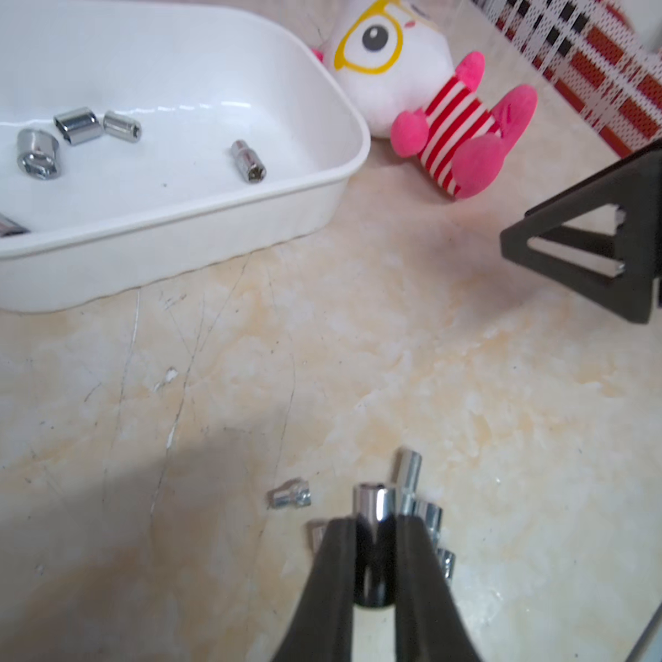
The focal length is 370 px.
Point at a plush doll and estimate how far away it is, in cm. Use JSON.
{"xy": [386, 56], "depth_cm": 30.0}
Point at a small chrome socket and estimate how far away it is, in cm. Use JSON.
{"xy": [122, 127], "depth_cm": 25.8}
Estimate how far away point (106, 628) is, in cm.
14.9
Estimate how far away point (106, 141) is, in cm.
25.7
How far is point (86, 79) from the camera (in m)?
0.246
